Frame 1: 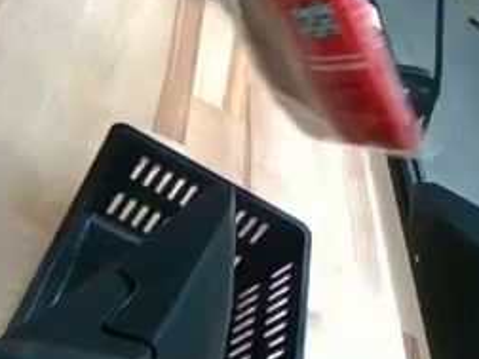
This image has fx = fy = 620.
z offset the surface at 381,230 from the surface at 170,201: 14.0 cm.
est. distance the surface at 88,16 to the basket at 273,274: 22.4 cm.
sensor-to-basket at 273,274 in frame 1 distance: 31.6 cm.
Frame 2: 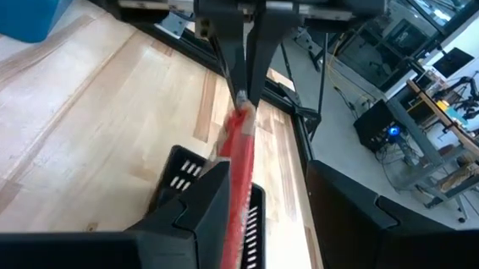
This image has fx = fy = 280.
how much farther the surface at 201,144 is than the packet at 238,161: 21.6 cm.
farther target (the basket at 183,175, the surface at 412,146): The surface at 412,146.
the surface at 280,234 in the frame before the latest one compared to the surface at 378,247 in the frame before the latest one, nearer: The surface at 280,234 in the frame before the latest one.
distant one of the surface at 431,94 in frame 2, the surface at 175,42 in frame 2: The surface at 431,94 in frame 2.
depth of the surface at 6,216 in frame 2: 20.9 cm.
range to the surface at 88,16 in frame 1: 42.0 cm.
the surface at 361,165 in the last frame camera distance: 282.8 cm.
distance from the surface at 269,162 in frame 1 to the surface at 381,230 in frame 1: 9.8 cm.
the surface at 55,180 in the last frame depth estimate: 24.5 cm.
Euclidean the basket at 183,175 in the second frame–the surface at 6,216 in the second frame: 14.3 cm.
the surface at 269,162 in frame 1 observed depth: 43.0 cm.
